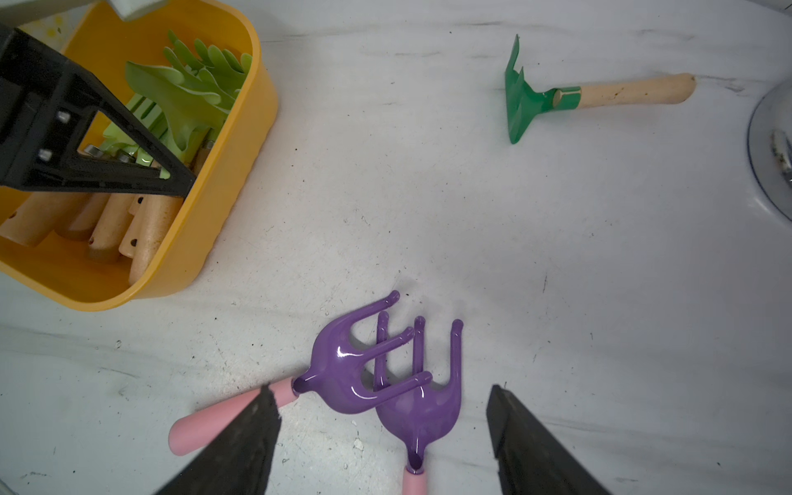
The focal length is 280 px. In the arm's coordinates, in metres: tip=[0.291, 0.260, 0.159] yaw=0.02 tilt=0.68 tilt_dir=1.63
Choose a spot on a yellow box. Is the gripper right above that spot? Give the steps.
Yellow box: pixel (89, 286)
Spot straight below the gripper: (392, 351)
Error right in the image: about -0.230 m
Error up in the image: about 0.045 m
Image right, in the arm's axes = (cos(yaw), sin(yaw)) = (cos(0.02), sin(0.02)) = (1.000, 0.020)
Image up, in the arm's axes = (-sin(yaw), cos(yaw)) = (-0.020, 1.000)
Move = error right * image right + error up * image up = -0.230 * (1.000, 0.020) + 0.045 * (-0.020, 1.000) = (-0.231, 0.040) m
New position = tip + move = (0.291, 0.260) + (-0.231, 0.040) = (0.060, 0.300) m
Distance to move = sqrt((-0.231)^2 + 0.040^2) = 0.234 m
Lined up (within 0.02 m)? 0.234 >= 0.02, so no
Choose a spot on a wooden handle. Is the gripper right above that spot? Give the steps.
Wooden handle: pixel (666, 90)
Spot straight below the gripper: (392, 351)
Error right in the image: about 0.230 m
Error up in the image: about 0.201 m
Image right, in the arm's axes = (cos(yaw), sin(yaw)) = (cos(0.02), sin(0.02)) = (1.000, 0.020)
Image up, in the arm's axes = (-sin(yaw), cos(yaw)) = (-0.020, 1.000)
Move = error right * image right + error up * image up = 0.230 * (1.000, 0.020) + 0.201 * (-0.020, 1.000) = (0.226, 0.206) m
New position = tip + move = (0.291, 0.260) + (0.226, 0.206) = (0.517, 0.466) m
Distance to move = sqrt(0.226^2 + 0.206^2) = 0.306 m
Lined up (within 0.02 m)? 0.306 >= 0.02, so no
